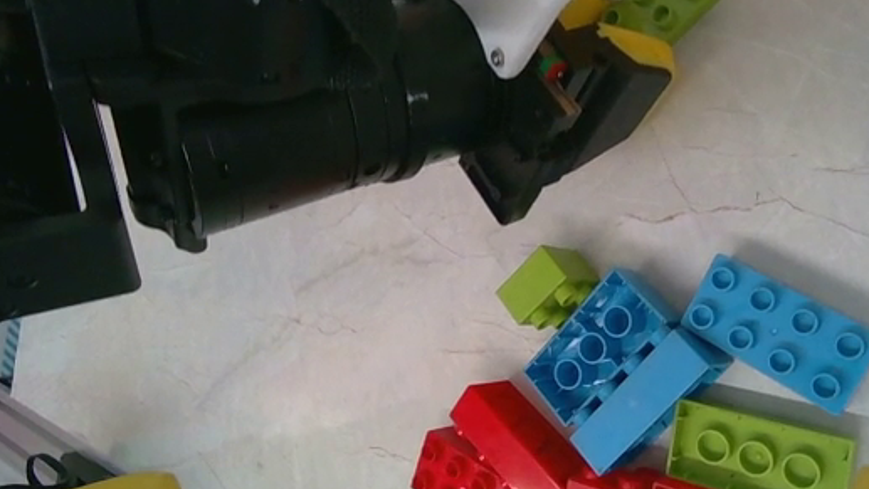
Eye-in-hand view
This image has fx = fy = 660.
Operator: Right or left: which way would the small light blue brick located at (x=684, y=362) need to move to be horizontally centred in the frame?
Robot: left
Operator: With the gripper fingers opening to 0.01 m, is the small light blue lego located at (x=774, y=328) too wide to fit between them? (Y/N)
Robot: Y
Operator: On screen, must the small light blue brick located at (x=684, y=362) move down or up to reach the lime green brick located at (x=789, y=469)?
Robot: down
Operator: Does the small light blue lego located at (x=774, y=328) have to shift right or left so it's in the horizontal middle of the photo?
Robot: left
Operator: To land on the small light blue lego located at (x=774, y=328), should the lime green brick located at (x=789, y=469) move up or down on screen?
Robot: up
